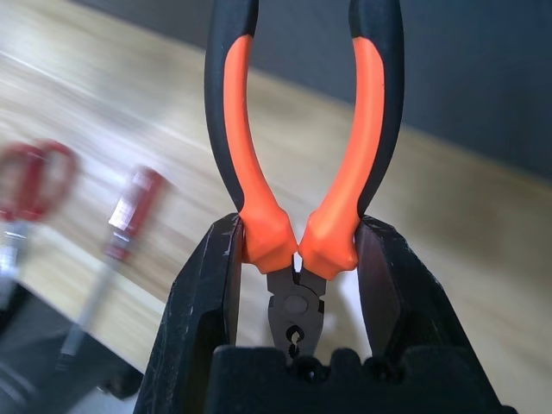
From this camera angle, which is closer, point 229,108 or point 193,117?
point 229,108

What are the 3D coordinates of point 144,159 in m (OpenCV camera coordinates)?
(-0.121, -0.046, 0.328)

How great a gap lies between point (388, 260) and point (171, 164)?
0.873 feet

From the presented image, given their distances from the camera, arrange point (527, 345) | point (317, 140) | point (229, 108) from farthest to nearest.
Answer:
point (317, 140) > point (527, 345) > point (229, 108)

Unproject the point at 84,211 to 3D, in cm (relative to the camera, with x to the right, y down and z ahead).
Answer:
(-17.4, 0.4, 31.9)

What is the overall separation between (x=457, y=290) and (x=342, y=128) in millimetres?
162

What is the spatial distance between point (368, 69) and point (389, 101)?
0.01 metres

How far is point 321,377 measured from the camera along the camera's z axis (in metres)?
0.06

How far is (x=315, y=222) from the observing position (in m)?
0.12

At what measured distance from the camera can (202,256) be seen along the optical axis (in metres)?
0.10

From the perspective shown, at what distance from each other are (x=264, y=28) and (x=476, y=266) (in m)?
0.25

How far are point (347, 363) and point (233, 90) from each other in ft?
0.25

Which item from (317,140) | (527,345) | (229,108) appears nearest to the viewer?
(229,108)

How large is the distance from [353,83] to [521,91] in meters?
0.12

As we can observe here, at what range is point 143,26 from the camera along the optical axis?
14.74 inches

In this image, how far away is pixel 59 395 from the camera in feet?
1.20

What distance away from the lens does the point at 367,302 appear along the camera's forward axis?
0.11 meters

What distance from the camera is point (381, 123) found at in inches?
4.09

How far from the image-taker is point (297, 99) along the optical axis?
327 millimetres

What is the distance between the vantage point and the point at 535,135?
0.792ft

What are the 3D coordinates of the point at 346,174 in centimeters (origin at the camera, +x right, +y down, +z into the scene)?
(2.6, -1.1, 11.5)

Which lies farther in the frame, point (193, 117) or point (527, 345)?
point (193, 117)
